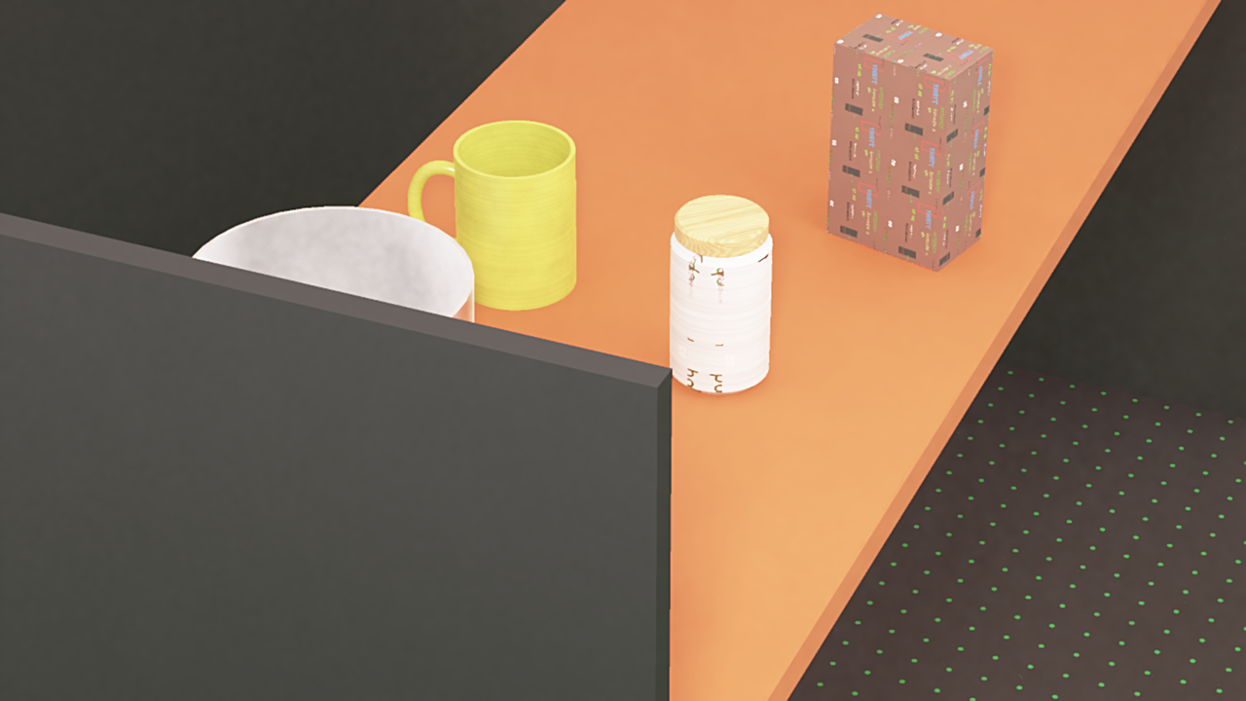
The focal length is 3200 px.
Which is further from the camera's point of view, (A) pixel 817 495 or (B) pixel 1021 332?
(B) pixel 1021 332

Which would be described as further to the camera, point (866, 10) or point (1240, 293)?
point (1240, 293)

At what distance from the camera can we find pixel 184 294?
1.731m

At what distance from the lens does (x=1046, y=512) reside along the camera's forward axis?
362.6 centimetres

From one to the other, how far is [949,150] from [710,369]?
26.4 centimetres

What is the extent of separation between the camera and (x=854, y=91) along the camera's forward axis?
7.821ft

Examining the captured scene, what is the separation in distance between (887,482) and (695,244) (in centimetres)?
21.0

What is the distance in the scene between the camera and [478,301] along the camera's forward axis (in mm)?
2375

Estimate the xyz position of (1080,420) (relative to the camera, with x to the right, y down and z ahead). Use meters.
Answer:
(0.540, 0.082, 3.786)

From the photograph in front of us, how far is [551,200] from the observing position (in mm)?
2329

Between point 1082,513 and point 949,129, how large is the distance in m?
1.351

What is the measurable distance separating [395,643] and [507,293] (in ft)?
1.970

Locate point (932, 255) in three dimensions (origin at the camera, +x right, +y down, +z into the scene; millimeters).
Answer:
(232, -71, 2408)

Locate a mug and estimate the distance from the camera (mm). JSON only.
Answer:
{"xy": [512, 211], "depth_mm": 2323}

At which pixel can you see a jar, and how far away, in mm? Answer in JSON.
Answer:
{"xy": [720, 295], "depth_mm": 2219}

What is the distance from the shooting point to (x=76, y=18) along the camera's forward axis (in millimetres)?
2744

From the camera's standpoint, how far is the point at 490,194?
231.9 centimetres

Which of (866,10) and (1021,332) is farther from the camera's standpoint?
(1021,332)

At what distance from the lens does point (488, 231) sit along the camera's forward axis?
2.337 m
